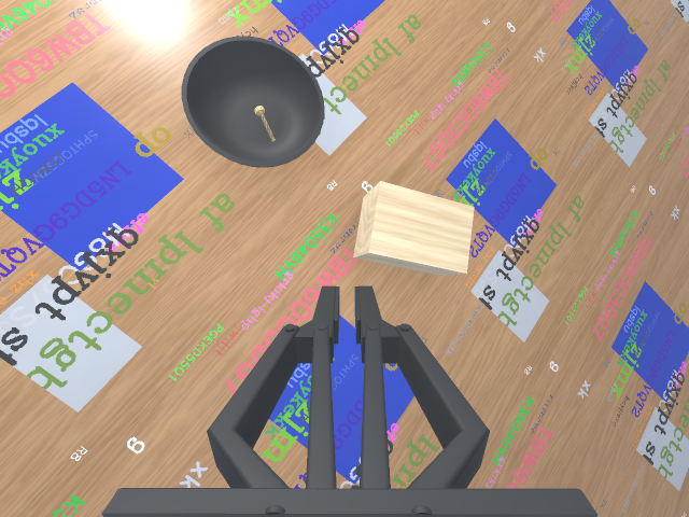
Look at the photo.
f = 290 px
distance camera the bowl near <249, 85>
Its depth is about 21.2 cm.
Let me know the depth of the bolt near <261, 112>.
The camera is 20.8 cm from the bolt near <261, 112>.
Is the block near <413, 231> in front of the spot at pixel <563, 265>, as seen from the camera?
Yes
